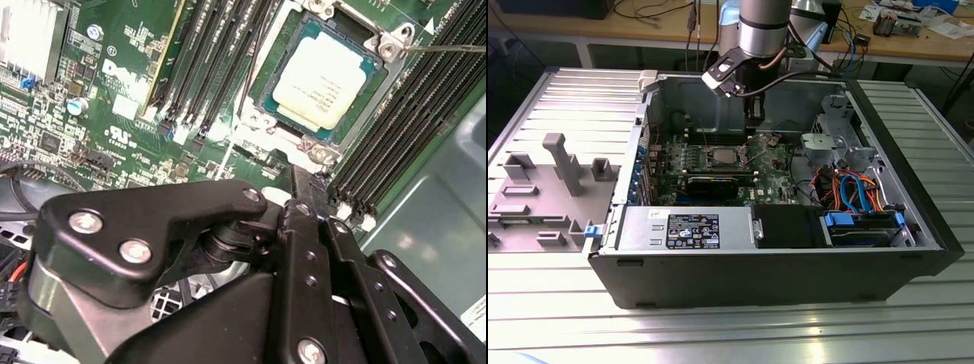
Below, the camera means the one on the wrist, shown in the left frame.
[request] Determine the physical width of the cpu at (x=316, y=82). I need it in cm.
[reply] 4.3
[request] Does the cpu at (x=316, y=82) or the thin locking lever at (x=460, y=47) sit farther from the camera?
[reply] cpu
